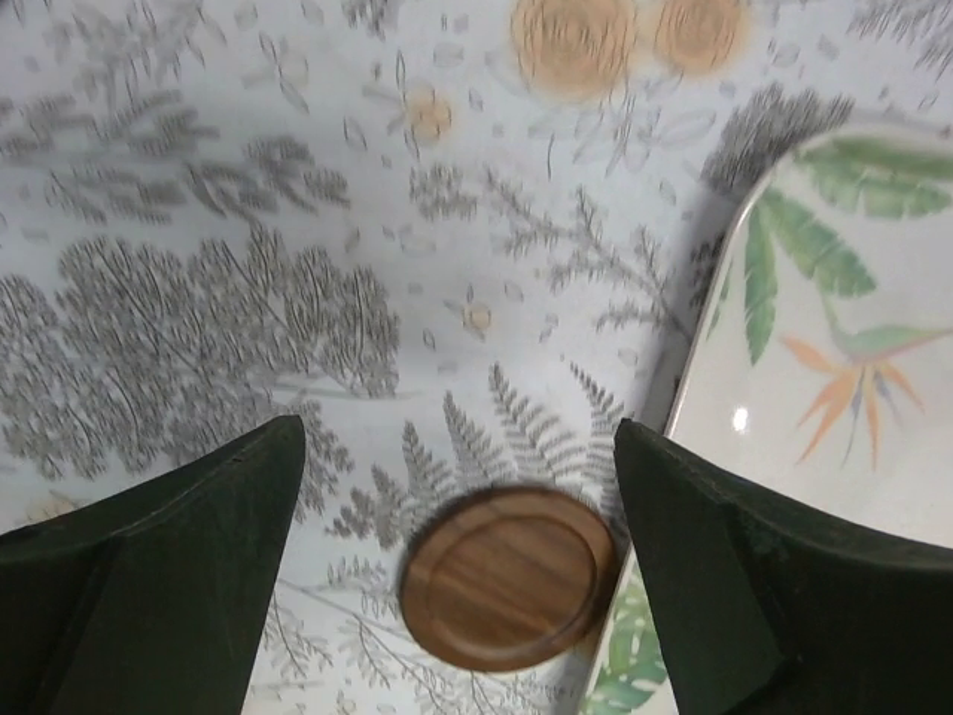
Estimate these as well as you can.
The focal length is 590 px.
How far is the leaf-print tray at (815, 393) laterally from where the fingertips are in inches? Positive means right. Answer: 5.5
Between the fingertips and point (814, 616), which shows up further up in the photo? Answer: the fingertips
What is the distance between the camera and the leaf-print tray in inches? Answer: 9.1
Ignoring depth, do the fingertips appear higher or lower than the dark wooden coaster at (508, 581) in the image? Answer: higher
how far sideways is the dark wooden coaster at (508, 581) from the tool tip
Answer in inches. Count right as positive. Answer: 0.7
